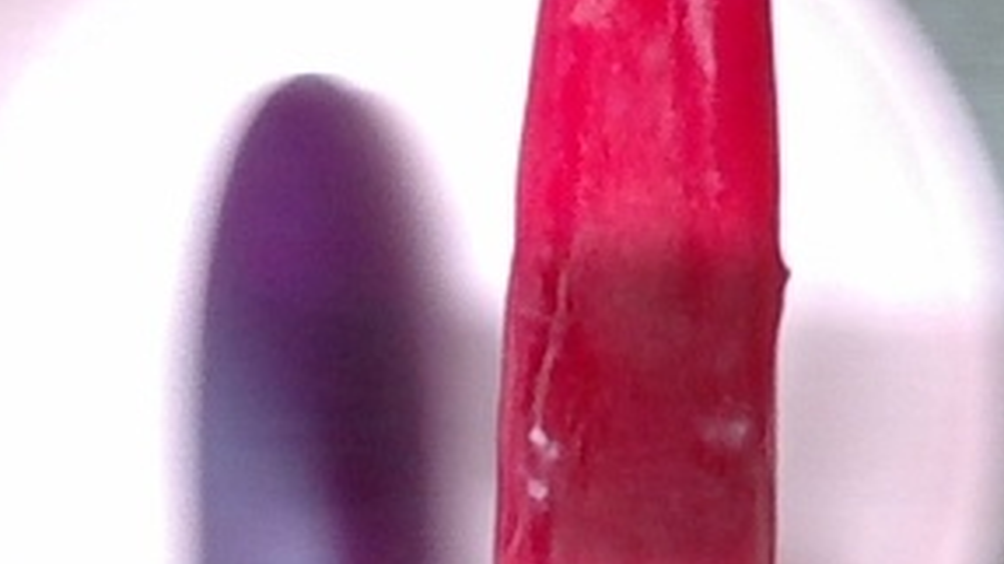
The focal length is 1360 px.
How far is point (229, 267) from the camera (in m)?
0.20
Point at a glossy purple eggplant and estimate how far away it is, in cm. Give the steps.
Position in the image: (313, 320)
Endpoints: (202, 526), (425, 522)
Size in the image = √((425 − 202)² + (526 − 522)²) = 223 px
True size ≈ 3.3 cm
Depth = focal length × true size / size in the image = 1360 × 3.3 / 223 = 20.1 cm
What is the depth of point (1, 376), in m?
0.24
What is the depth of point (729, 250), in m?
0.12
